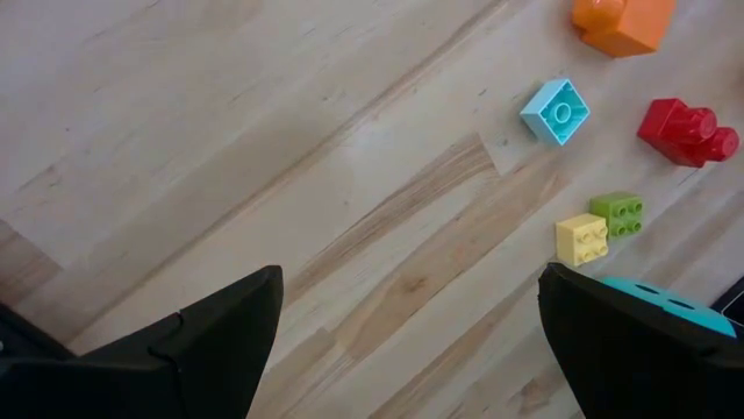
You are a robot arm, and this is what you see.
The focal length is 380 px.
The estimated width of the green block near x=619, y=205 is 3.5cm.
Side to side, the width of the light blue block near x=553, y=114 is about 3.7cm.
